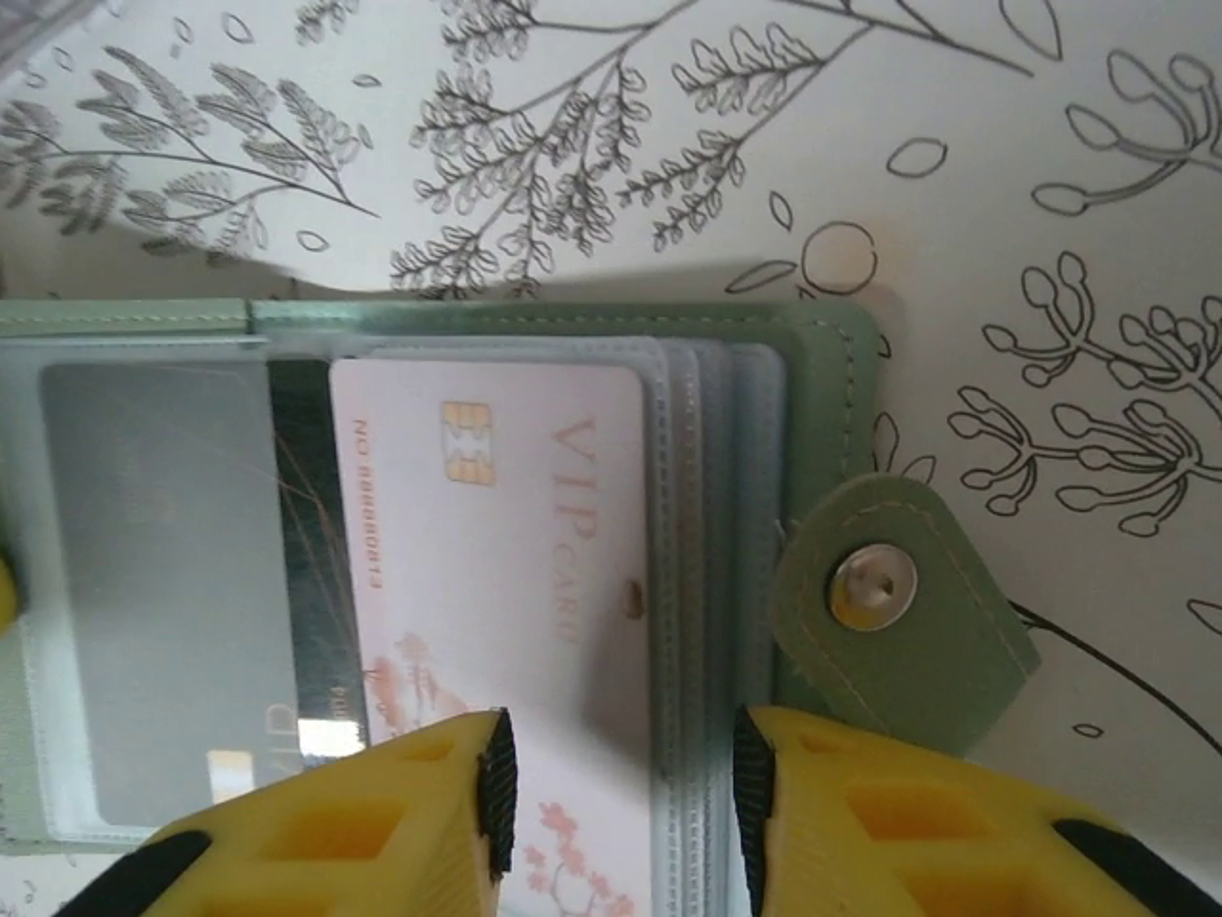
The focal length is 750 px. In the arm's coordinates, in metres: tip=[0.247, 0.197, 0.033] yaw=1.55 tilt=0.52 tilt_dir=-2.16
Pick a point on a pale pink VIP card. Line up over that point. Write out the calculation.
Pale pink VIP card: at (516, 553)
Where the gripper would land: (640, 725)
Offset right in the picture ≈ -0.016 m
Offset up in the picture ≈ 0.022 m
Picture right, in the arm's axes = (cos(yaw), sin(yaw)) = (cos(1.55), sin(1.55)) = (0.021, 1.000)
Picture up, in the arm's axes = (-sin(yaw), cos(yaw)) = (-1.000, 0.021)
Move = offset right * picture right + offset up * picture up = -0.016 * (0.021, 1.000) + 0.022 * (-1.000, 0.021) = (-0.022, -0.016) m
Target = tip + move = (0.247, 0.197) + (-0.022, -0.016) = (0.225, 0.181) m
Length of the move = sqrt((-0.022)^2 + (-0.016)^2) = 0.027 m
Already lined up (within 0.02 m)? 0.027 >= 0.02, so no
